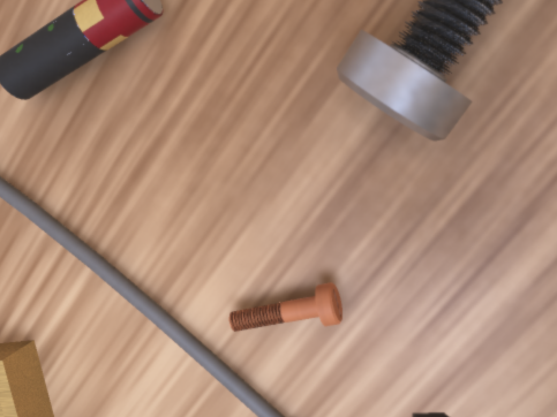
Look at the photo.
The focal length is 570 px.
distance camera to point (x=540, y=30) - 13.5 cm.
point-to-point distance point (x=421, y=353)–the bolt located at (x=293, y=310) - 3.8 cm.
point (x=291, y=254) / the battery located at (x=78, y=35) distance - 8.4 cm.
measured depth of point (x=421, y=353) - 16.0 cm.
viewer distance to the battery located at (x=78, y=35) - 15.1 cm.
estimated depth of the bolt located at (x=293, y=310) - 15.8 cm.
